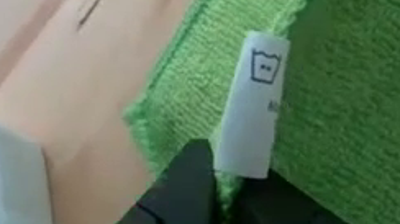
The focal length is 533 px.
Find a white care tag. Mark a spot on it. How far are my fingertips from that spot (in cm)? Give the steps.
Where the fingertips would meet: at (222, 167), depth ≈ 11.0 cm
White care tag: at (255, 103), depth ≈ 9.3 cm
Ahead = object depth − fingertip depth = 9.3 − 11.0 = -1.7 cm
Right of the fingertips ≈ 0.4 cm
Down from the fingertips ≈ -1.4 cm
Total distance = √(ahead² + right² + down²) = √((-1.7)² + 0.4² + (-1.4)²) = 2.2 cm
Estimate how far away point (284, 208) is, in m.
0.074
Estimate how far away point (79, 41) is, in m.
0.177
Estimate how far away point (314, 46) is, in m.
0.136
